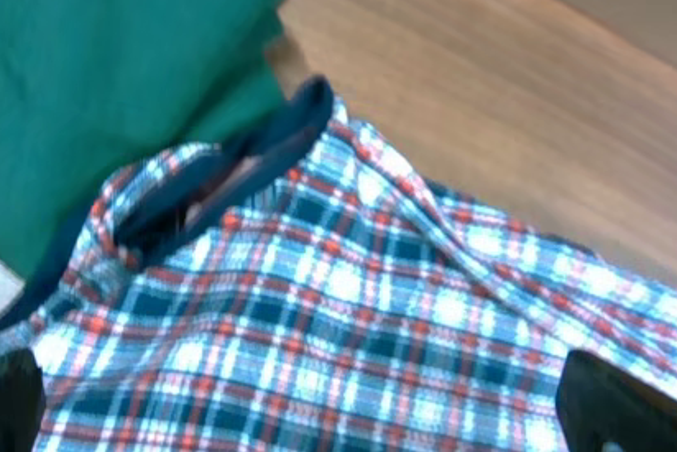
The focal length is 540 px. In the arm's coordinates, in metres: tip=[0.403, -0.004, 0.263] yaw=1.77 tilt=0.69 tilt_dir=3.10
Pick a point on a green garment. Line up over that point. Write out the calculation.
Green garment: pixel (25, 55)
Spot straight below the gripper: (222, 321)
Error right in the image ≈ -0.121 m
Error up in the image ≈ 0.149 m
Image right, in the arm's axes = (cos(yaw), sin(yaw)) = (cos(1.77), sin(1.77)) = (-0.198, 0.980)
Image up, in the arm's axes = (-sin(yaw), cos(yaw)) = (-0.980, -0.198)
Move = error right × image right + error up × image up = -0.121 × (-0.198, 0.980) + 0.149 × (-0.980, -0.198) = (-0.122, -0.148) m
Goal = tip + move = (0.403, -0.004) + (-0.122, -0.148) = (0.281, -0.152) m
Distance to move = √((-0.122)² + (-0.148)²) = 0.192 m
Lined up already (within 0.02 m)? 0.192 ≥ 0.02, so no
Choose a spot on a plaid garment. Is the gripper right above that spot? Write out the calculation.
Plaid garment: pixel (339, 342)
Spot straight below the gripper: (222, 321)
Error right in the image ≈ 0.079 m
Error up in the image ≈ -0.014 m
Image right, in the arm's axes = (cos(yaw), sin(yaw)) = (cos(1.77), sin(1.77)) = (-0.198, 0.980)
Image up, in the arm's axes = (-sin(yaw), cos(yaw)) = (-0.980, -0.198)
Move = error right × image right + error up × image up = 0.079 × (-0.198, 0.980) + (-0.014) × (-0.980, -0.198) = (-0.002, 0.080) m
Goal = tip + move = (0.403, -0.004) + (-0.002, 0.080) = (0.401, 0.076) m
Distance to move = √((-0.002)² + 0.080²) = 0.080 m
Lined up (within 0.02 m)? 0.080 ≥ 0.02, so no
